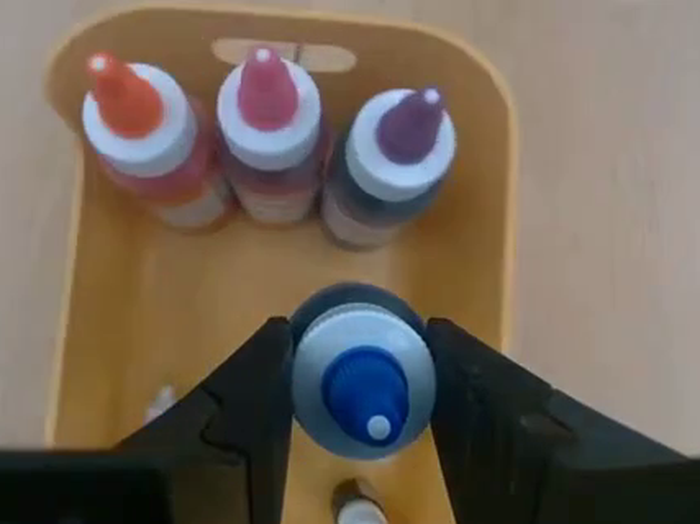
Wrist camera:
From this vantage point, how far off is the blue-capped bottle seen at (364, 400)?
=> About 8.6 centimeters.
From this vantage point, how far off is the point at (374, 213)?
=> About 16.5 centimeters.
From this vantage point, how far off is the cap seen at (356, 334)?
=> About 9.5 centimeters.
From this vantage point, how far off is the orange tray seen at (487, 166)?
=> About 17.3 centimeters.
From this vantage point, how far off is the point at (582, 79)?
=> About 25.9 centimeters.
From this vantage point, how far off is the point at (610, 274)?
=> About 24.9 centimeters.
